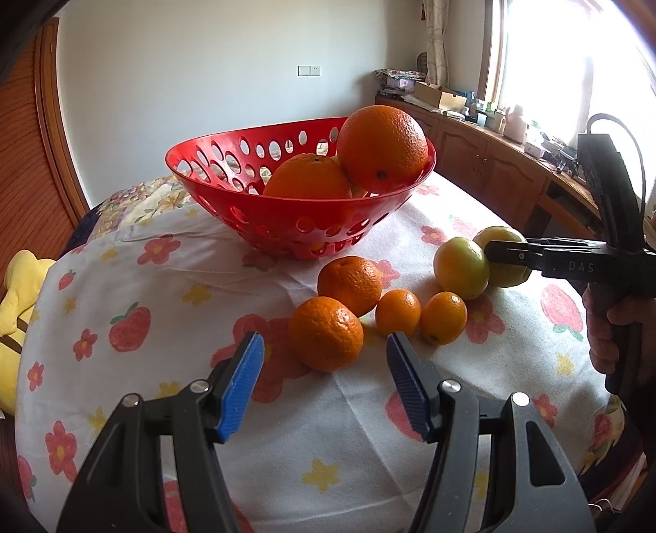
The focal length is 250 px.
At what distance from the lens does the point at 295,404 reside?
0.451 ft

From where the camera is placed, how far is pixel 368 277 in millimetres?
163

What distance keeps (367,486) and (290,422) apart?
60 mm

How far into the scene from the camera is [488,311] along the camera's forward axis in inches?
7.48

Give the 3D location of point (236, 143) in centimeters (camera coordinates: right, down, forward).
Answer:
(-10.6, -15.4, 25.9)

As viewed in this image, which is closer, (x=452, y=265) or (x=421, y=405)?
(x=421, y=405)

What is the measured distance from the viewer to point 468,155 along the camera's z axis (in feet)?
3.768

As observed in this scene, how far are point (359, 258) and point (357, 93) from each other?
6.731 ft

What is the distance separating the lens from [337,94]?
1601 mm

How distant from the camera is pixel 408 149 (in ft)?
0.536

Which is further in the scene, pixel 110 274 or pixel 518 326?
pixel 110 274

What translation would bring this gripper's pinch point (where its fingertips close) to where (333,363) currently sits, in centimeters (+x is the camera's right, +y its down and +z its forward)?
(0.5, 1.6, 0.3)

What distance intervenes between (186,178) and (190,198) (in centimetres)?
85.2

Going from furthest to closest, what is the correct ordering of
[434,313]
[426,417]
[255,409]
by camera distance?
[434,313] → [255,409] → [426,417]

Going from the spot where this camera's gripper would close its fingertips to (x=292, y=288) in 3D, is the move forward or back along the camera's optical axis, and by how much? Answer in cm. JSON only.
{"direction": "forward", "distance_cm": 7.3}

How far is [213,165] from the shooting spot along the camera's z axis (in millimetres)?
238

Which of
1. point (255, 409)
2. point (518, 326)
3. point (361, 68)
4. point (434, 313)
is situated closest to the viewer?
point (255, 409)

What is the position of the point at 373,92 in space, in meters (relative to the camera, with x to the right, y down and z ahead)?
(0.394, -1.473, 1.659)

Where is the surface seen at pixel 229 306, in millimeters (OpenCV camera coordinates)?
(-76, 27, 188)

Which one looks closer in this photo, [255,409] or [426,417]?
[426,417]

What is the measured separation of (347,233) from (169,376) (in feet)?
0.547

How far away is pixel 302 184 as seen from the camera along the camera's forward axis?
0.579 ft

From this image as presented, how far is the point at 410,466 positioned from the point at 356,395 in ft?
0.193

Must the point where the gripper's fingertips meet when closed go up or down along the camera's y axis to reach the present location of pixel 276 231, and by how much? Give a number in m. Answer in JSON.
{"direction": "up", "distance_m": 0.061}

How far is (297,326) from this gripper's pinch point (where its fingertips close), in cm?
1.7

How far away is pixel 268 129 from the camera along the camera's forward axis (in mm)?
278

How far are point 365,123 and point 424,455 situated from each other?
0.228m
